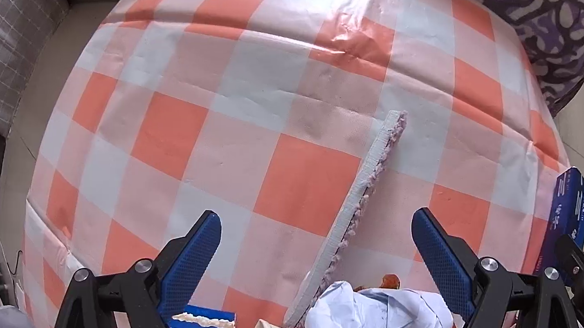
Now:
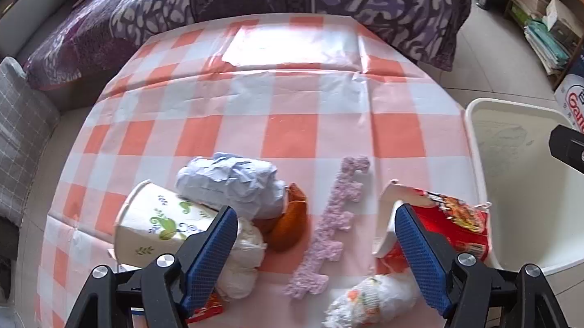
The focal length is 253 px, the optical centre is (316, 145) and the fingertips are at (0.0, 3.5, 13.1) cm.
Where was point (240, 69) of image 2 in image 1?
[397, 67]
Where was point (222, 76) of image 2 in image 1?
[361, 69]
